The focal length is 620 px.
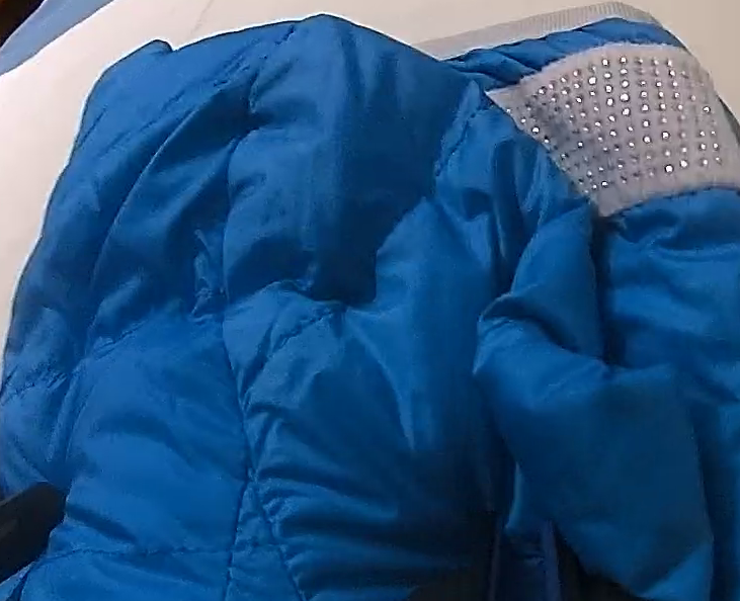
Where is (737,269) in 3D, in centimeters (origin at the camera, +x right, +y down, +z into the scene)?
(6.8, -0.8, 10.1)

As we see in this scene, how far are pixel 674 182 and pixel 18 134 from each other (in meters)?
0.444

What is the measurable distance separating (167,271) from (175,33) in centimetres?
26.9

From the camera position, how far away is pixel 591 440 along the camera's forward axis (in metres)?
0.085

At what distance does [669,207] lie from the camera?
11.0cm

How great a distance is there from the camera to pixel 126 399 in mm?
129

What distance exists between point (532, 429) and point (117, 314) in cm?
10.7

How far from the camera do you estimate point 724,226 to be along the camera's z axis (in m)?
0.105

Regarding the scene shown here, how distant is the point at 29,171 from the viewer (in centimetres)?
35.1

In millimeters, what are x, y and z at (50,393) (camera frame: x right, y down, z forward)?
(-90, 21, 154)

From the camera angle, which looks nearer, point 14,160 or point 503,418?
point 503,418

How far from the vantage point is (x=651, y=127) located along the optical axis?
0.115 m

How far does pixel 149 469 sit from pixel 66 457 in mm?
41

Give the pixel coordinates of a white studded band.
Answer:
(633, 134)

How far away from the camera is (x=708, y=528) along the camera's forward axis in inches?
3.29

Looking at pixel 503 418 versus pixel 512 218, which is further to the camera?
pixel 512 218

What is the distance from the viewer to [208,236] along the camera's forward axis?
0.141 metres
